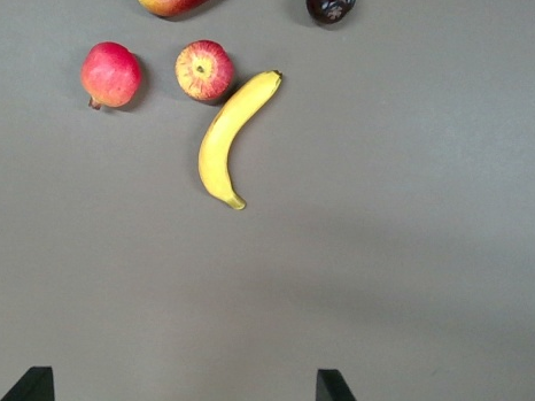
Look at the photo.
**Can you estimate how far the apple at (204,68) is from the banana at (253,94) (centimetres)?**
roughly 7.2 centimetres

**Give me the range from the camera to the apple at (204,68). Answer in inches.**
roughly 21.6 inches

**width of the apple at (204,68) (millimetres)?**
roughly 72 millimetres

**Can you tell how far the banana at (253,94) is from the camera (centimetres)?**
roughly 57.6 centimetres

